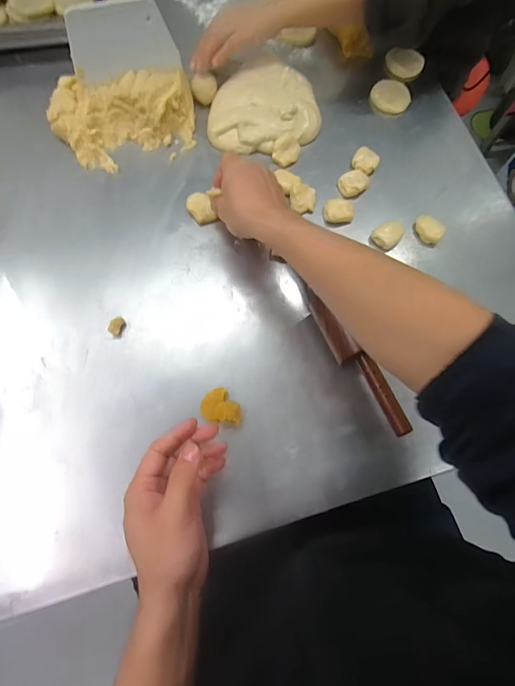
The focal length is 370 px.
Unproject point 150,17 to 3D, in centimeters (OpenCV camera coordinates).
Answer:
(-14.8, -44.9, 50.8)

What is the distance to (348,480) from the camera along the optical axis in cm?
43.3

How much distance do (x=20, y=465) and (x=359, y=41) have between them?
0.863m

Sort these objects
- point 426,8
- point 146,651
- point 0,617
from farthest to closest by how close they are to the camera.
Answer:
point 426,8
point 0,617
point 146,651

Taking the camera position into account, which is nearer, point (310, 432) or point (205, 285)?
point (310, 432)

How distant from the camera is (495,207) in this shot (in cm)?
56.6

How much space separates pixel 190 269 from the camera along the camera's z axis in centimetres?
51.8

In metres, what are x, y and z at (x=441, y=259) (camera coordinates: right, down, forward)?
(0.282, -0.128, 0.565)

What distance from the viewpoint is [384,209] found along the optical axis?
56.8 centimetres

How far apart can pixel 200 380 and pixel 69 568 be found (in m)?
0.246

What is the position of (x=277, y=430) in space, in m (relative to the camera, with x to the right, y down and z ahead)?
(0.024, 0.107, 0.449)

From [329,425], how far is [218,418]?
0.139 meters

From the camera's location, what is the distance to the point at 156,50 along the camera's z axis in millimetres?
537

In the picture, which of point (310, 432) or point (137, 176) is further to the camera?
point (137, 176)

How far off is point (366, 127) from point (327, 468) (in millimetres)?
547

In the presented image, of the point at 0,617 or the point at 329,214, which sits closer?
the point at 0,617

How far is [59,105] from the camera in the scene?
557 mm

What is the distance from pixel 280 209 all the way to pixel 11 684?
1.454m

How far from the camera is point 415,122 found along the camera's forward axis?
626 millimetres

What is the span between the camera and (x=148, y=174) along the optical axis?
1.856ft

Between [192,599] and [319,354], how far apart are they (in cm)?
30.1

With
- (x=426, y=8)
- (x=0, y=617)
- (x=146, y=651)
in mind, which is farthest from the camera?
(x=426, y=8)

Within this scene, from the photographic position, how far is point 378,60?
2.231 feet
